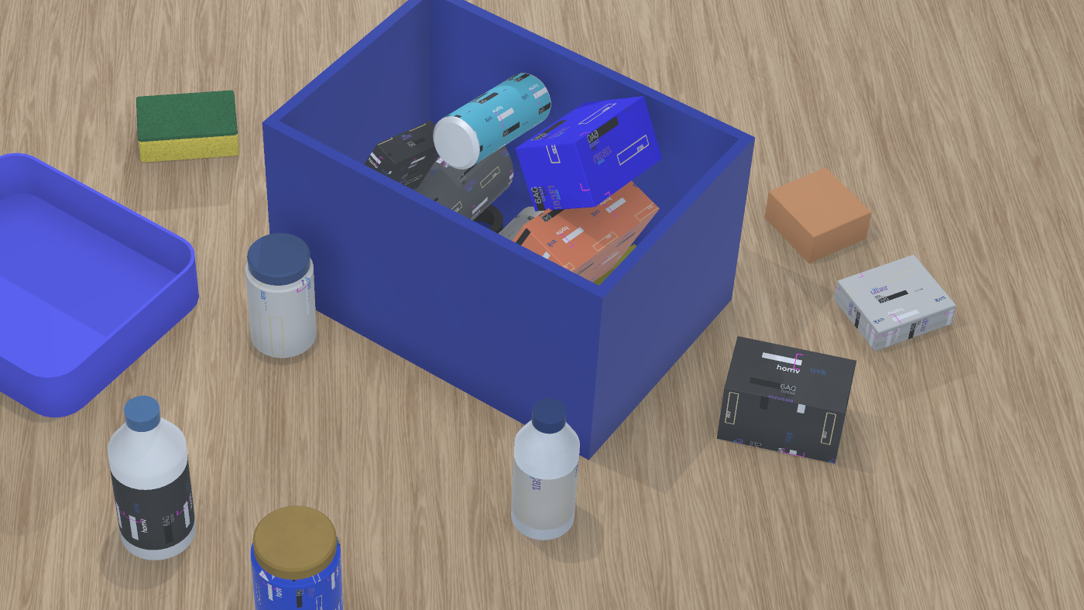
- Say which is more distant from the camera: the box at pixel (818, 215) or the bottle at pixel (151, 482).
(a) the box (b) the bottle
- a
- Depth of the surface at (879, 537) from the viewer?
(a) 2.07 metres (b) 0.67 metres (c) 1.18 metres
- a
- What distance separates the jar at pixel (296, 561) from the camera?
(a) 7.79 metres (b) 3.82 metres (c) 1.87 metres (d) 15.90 metres
- c
